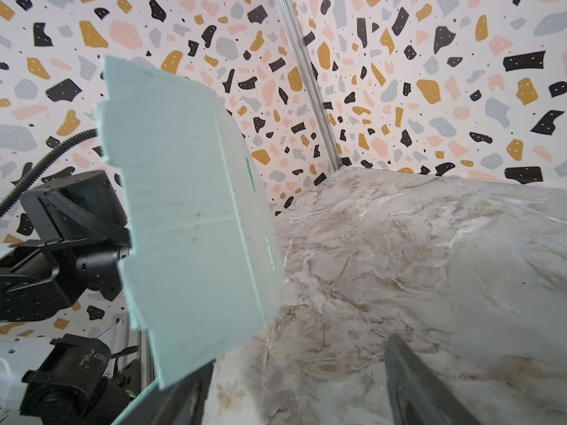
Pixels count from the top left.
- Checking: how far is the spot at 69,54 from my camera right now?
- It's 541 mm away.
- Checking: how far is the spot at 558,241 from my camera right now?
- It's 318 mm away.
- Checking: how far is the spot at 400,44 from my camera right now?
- It's 511 mm away.
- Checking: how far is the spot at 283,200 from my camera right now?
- It's 835 mm away.
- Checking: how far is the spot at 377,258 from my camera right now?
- It's 440 mm away.
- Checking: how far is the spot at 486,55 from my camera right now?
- It's 402 mm away.
